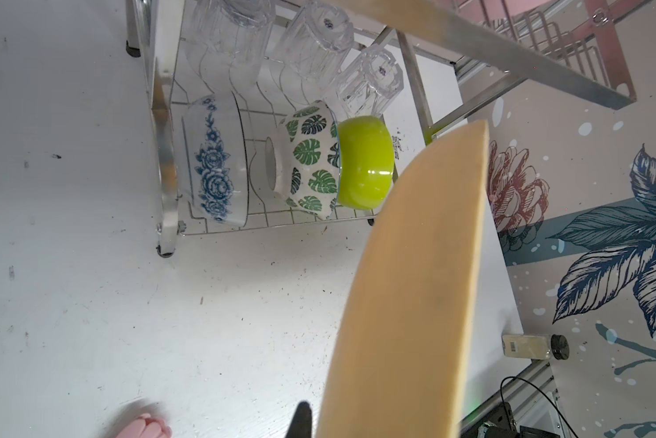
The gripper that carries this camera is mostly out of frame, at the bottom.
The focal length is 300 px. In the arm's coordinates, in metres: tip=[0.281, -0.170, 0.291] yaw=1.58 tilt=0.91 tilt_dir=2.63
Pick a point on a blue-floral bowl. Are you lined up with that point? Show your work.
Blue-floral bowl: at (212, 126)
Going straight down, the gripper lands at: (187, 362)
Error right in the image ≈ -0.025 m, after correcting for the viewing angle (in raw pixels, the point is right of the landing spot)
Error up in the image ≈ 0.170 m
Image right, in the arm's axes = (cos(yaw), sin(yaw)) = (cos(1.58), sin(1.58)) = (-0.009, 1.000)
Image up, in the arm's axes = (-sin(yaw), cos(yaw)) = (-1.000, -0.009)
Move = error right × image right + error up × image up = -0.025 × (-0.009, 1.000) + 0.170 × (-1.000, -0.009) = (-0.170, -0.027) m
Target = tip + move = (0.281, -0.170) + (-0.170, -0.027) = (0.111, -0.197) m
Length of the move = √((-0.170)² + (-0.027)²) = 0.172 m
Lined up (within 0.02 m)? 0.172 ≥ 0.02, so no
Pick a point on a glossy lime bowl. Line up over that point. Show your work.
Glossy lime bowl: at (362, 133)
Going straight down, the gripper lands at: (187, 362)
Error right in the image ≈ 0.132 m
Error up in the image ≈ 0.230 m
Image right, in the arm's axes = (cos(yaw), sin(yaw)) = (cos(1.58), sin(1.58)) = (-0.009, 1.000)
Image up, in the arm's axes = (-sin(yaw), cos(yaw)) = (-1.000, -0.009)
Move = error right × image right + error up × image up = 0.132 × (-0.009, 1.000) + 0.230 × (-1.000, -0.009) = (-0.231, 0.130) m
Target = tip + move = (0.281, -0.170) + (-0.231, 0.130) = (0.050, -0.040) m
Length of the move = √((-0.231)² + 0.130²) = 0.265 m
Lined up before moving (within 0.02 m)? 0.265 ≥ 0.02, so no
